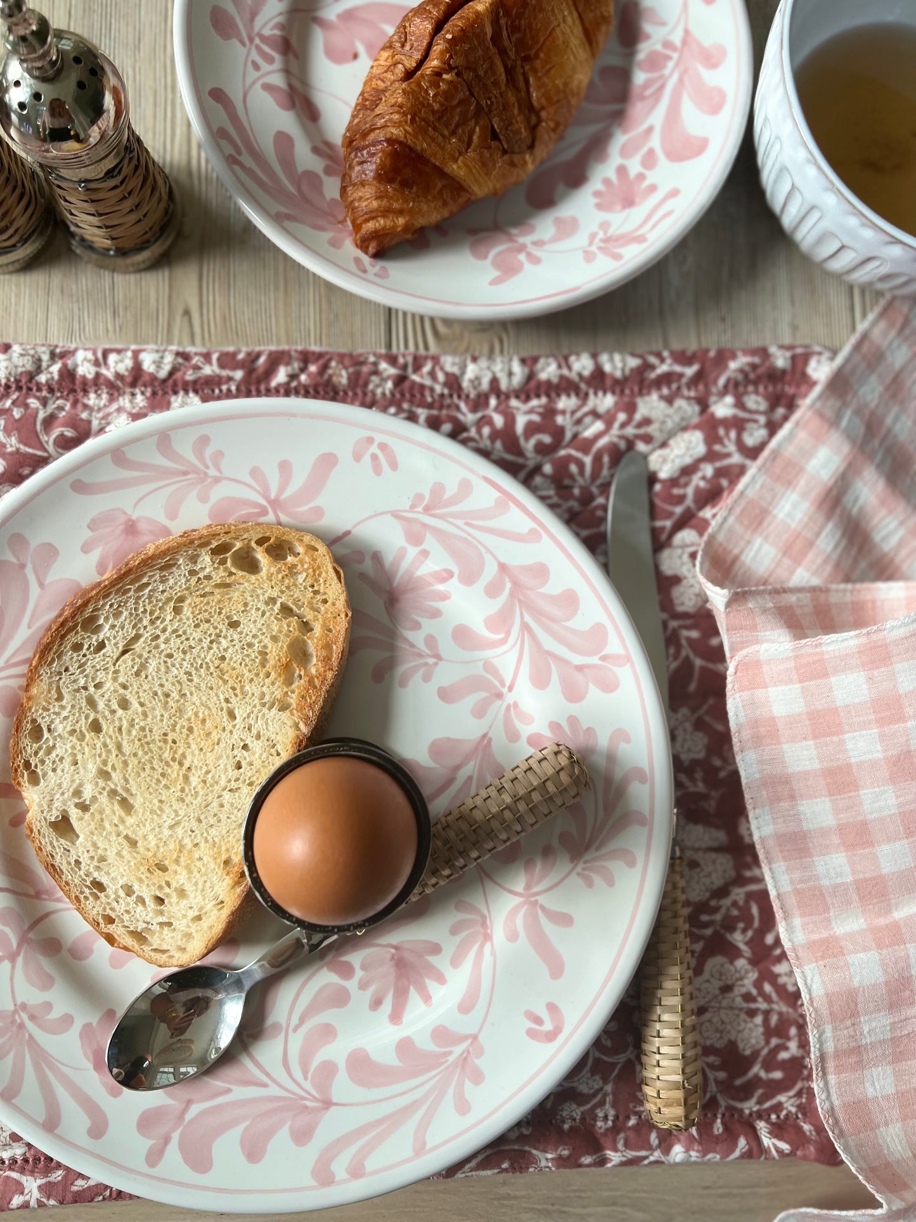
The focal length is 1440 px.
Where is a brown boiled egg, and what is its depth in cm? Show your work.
Position in the image: (335, 841)
Edge pixels: (298, 917), (373, 764)
Size in the image = √((373 − 298)² + (917 − 764)²) = 170 px
Physical size ≈ 4.6 cm
Distance from the camera = focal length × physical size ÷ size in the image = 1440 × 4.6 ÷ 170 = 39.0 cm
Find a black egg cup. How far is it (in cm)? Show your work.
Position in the image: (369, 758)
Edge pixels: (274, 914), (391, 755)
Size in the image = √((391 − 274)² + (914 − 755)²) = 197 px
Physical size ≈ 5.5 cm
Distance from the camera = focal length × physical size ÷ size in the image = 1440 × 5.5 ÷ 197 = 40.2 cm
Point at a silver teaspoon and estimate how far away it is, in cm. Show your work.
Position in the image: (220, 992)
Edge pixels: (110, 1066), (568, 747)
Size in the image = √((568 − 110)² + (1066 − 747)²) = 558 px
Physical size ≈ 16.6 cm
Distance from the camera = focal length × physical size ÷ size in the image = 1440 × 16.6 ÷ 558 = 42.8 cm
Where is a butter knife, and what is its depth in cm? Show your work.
Position in the image: (670, 919)
Edge pixels: (632, 450), (681, 1129)
Size in the image = √((681 − 632)² + (1129 − 450)²) = 681 px
Physical size ≈ 21.2 cm
Distance from the camera = focal length × physical size ÷ size in the image = 1440 × 21.2 ÷ 681 = 44.8 cm
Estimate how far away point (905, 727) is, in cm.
45.4
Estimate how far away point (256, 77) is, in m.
0.464
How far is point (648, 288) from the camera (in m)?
0.501
